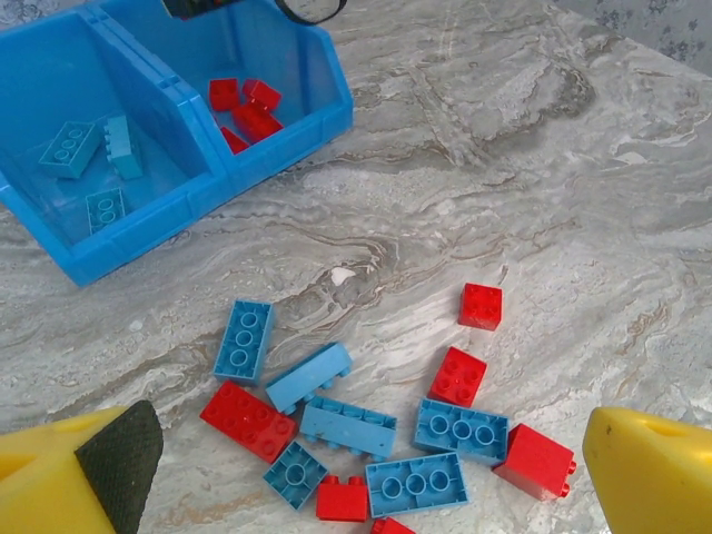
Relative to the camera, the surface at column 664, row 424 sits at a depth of 3.1 inches.
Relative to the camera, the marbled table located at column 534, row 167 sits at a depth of 18.9 inches.
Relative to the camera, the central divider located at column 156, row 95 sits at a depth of 14.8 inches.
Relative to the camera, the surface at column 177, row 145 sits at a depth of 16.3 inches.
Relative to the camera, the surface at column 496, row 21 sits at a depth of 25.5 inches.
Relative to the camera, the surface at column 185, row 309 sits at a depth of 14.8 inches.
